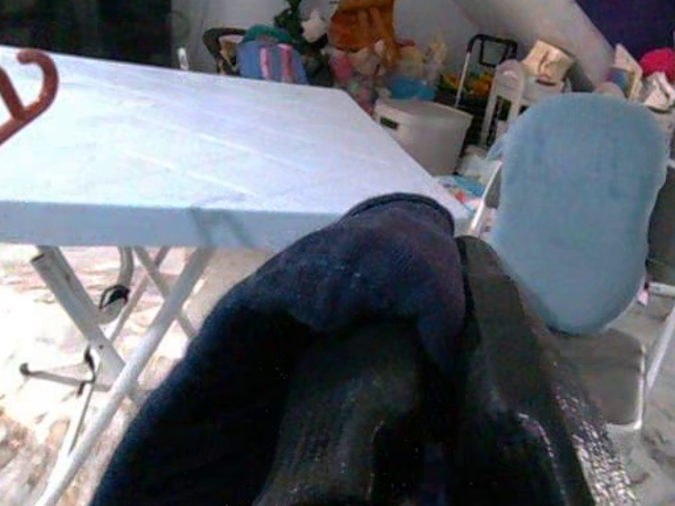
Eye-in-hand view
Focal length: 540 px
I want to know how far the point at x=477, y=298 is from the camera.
7.1 cm
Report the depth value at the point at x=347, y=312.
6.2 cm
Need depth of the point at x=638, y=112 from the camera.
97.2 cm
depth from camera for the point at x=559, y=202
100.9 cm
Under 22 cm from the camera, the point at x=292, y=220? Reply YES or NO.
NO
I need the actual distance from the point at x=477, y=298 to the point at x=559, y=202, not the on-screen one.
103.1 cm
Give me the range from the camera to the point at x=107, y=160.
58.2 cm
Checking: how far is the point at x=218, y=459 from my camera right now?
7.1 cm
